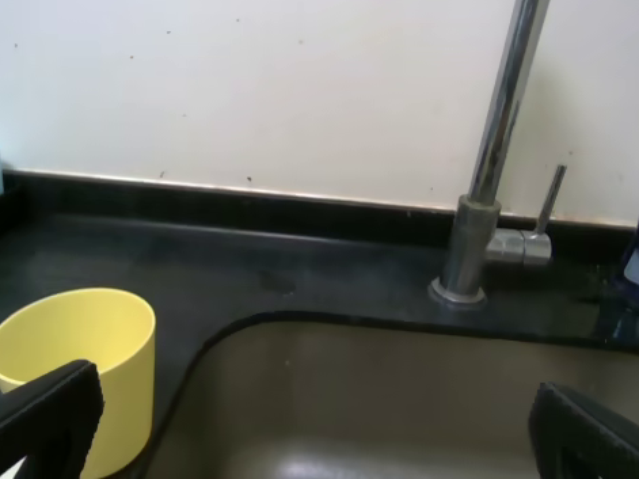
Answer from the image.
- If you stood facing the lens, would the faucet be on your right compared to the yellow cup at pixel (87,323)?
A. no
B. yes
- A. no
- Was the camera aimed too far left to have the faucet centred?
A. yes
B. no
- A. yes
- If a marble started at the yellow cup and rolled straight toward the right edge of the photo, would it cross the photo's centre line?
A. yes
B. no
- A. yes
